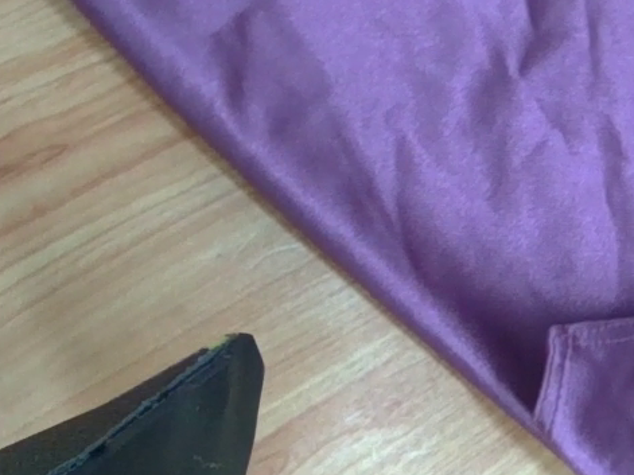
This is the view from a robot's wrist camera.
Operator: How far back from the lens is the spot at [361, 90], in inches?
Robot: The spot at [361, 90] lies at roughly 10 inches from the camera.
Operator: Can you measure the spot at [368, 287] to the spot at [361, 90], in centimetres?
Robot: The direct distance between the spot at [368, 287] and the spot at [361, 90] works out to 6 centimetres.
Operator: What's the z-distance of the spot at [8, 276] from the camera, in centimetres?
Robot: The estimated depth of the spot at [8, 276] from the camera is 23 centimetres.
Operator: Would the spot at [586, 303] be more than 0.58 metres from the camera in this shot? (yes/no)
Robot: No
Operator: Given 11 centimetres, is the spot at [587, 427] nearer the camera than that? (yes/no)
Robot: No
